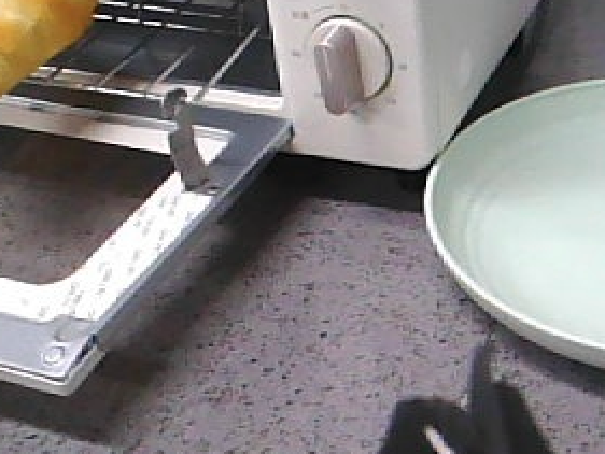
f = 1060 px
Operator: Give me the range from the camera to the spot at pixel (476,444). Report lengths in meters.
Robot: 0.099 m.
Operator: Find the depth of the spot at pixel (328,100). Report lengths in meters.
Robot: 0.416 m.
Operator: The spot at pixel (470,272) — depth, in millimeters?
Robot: 412 mm.
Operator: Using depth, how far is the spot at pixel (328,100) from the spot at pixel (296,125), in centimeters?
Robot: 4.4 cm.
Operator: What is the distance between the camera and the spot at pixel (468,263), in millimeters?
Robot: 417 mm.
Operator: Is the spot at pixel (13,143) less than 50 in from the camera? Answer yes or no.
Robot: Yes.
